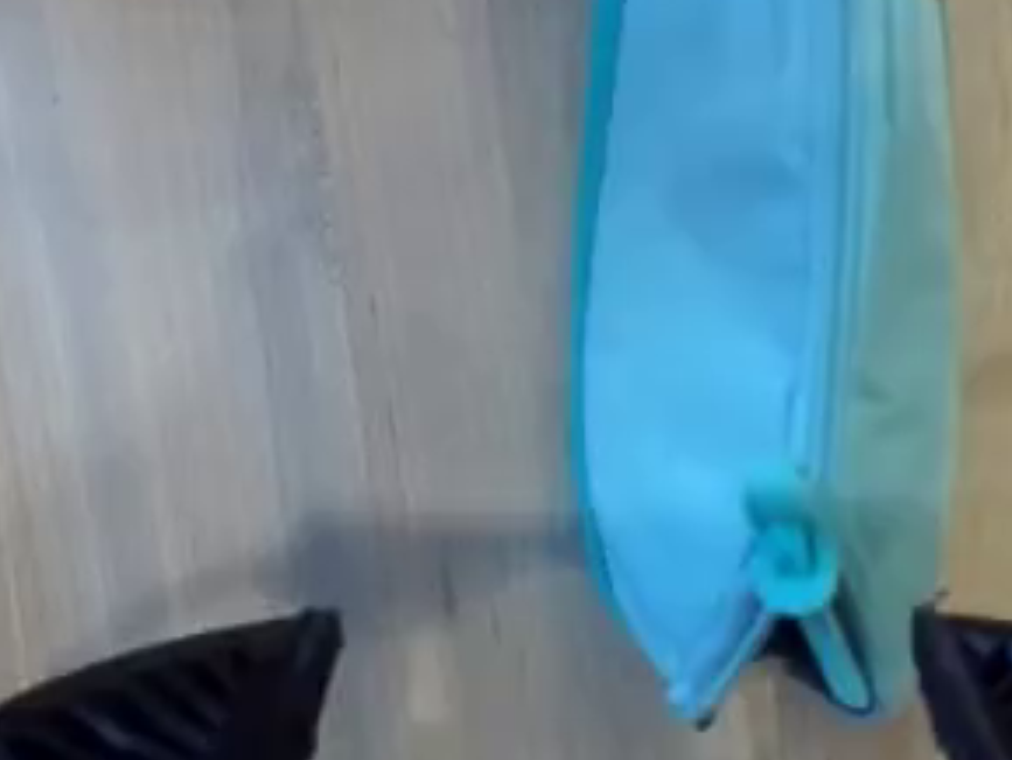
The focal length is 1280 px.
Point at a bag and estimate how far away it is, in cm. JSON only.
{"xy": [758, 236], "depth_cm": 25.9}
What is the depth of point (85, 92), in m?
0.322
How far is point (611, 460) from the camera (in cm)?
29.7
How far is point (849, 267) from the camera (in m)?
0.244
